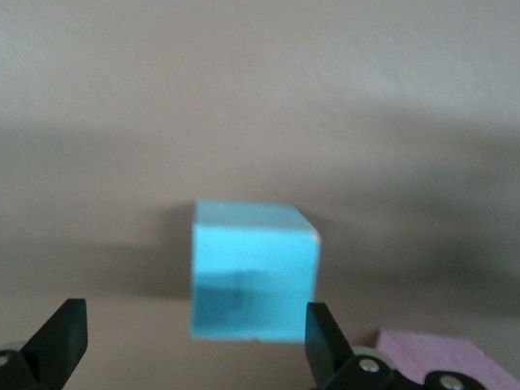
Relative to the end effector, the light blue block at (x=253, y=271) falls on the right.
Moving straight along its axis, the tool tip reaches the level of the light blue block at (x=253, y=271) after 1.5 centimeters.
